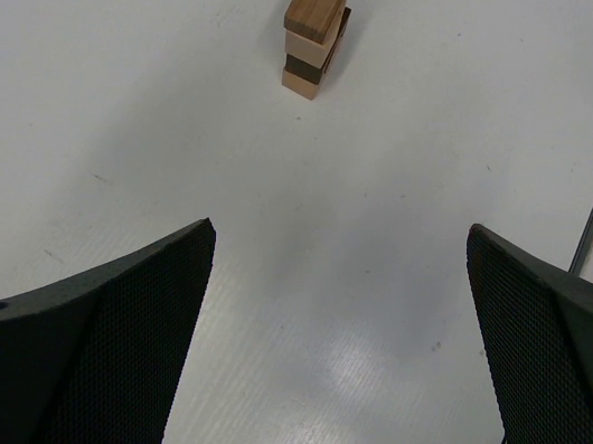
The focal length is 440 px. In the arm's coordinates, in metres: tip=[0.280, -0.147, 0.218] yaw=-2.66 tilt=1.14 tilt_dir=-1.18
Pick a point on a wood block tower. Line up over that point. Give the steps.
Wood block tower: at (318, 13)
Spot straight below the gripper: (302, 264)
Error right in the image ≈ -0.002 m
Error up in the image ≈ 0.157 m
Image right, in the arm's axes = (cos(yaw), sin(yaw)) = (cos(-2.66), sin(-2.66)) = (-0.886, -0.463)
Image up, in the arm's axes = (-sin(yaw), cos(yaw)) = (0.463, -0.886)
Move = error right · image right + error up · image up = -0.002 · (-0.886, -0.463) + 0.157 · (0.463, -0.886) = (0.074, -0.138) m
Target = tip + move = (0.280, -0.147) + (0.074, -0.138) = (0.354, -0.285) m
Distance to move = √(0.074² + (-0.138)²) = 0.157 m
Lined up before the move (within 0.02 m)? 0.157 ≥ 0.02, so no
